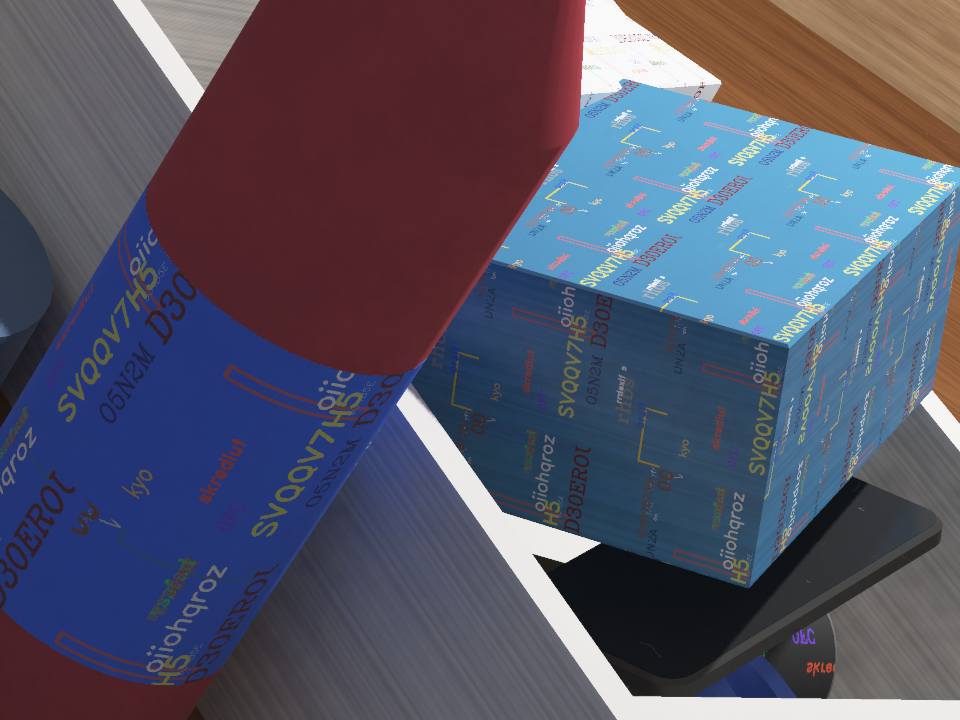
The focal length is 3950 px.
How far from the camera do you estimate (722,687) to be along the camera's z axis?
1.183m

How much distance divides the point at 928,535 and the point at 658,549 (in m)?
0.122

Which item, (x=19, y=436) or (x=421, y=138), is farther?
(x=19, y=436)

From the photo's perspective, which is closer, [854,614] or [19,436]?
[19,436]

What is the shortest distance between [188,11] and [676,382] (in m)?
0.285

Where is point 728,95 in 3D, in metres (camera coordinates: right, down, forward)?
(0.109, -0.116, 1.738)

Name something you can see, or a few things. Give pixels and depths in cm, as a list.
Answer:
- box (698, 329): 110.2 cm

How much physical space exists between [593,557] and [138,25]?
0.700 ft

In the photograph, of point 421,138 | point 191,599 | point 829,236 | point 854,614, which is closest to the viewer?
point 421,138

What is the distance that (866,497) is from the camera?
48.58 inches

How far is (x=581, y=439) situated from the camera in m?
1.129

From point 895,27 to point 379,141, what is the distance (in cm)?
88.1

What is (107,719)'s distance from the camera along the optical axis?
108.7 centimetres

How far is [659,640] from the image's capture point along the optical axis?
1150 mm

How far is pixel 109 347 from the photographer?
3.426ft

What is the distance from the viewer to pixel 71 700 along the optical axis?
3.546 feet

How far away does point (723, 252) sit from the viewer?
114.8 centimetres

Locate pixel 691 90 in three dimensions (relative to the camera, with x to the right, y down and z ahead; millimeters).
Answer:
(71, -90, 1319)
